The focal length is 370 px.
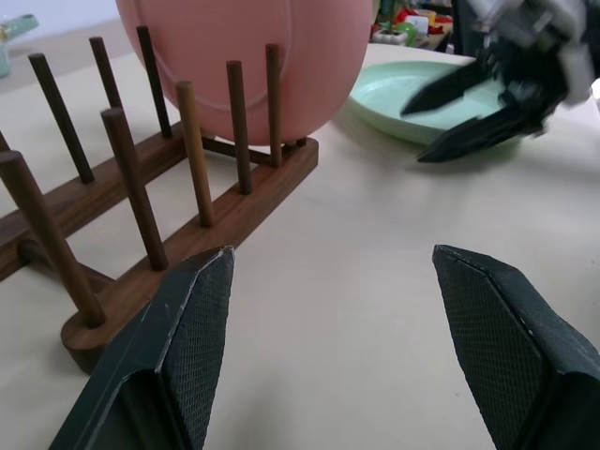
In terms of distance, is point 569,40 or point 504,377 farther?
point 569,40

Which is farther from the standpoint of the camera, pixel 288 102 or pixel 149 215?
pixel 288 102

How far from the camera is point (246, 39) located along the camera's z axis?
0.726 ft

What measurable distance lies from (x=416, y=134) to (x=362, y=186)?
0.07 meters

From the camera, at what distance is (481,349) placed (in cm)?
7.9

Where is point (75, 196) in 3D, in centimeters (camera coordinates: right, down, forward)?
(-13.9, -1.8, 22.7)

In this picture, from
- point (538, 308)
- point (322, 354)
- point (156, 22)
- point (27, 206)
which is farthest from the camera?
point (156, 22)

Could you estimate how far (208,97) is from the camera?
0.26 m

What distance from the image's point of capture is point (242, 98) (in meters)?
0.20

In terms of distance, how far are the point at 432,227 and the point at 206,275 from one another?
0.18 meters

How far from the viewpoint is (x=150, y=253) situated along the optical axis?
174mm

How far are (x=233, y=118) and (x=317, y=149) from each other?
0.10 m

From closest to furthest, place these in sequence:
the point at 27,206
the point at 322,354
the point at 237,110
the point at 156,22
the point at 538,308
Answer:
the point at 538,308 → the point at 27,206 → the point at 322,354 → the point at 237,110 → the point at 156,22

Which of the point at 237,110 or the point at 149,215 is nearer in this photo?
the point at 149,215

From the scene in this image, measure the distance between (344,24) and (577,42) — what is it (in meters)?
0.15

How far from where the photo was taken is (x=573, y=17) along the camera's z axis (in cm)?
22.0

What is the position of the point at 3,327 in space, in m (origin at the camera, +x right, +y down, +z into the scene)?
(-0.136, 0.047, 0.167)

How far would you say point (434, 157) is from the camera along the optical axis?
0.939 feet

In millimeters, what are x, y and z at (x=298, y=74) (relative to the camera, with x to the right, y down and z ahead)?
(-1, -89, 218)

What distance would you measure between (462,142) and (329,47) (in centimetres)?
13.1

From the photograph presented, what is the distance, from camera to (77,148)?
0.750 ft

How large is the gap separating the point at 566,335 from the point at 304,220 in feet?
0.59

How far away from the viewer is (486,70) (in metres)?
0.28
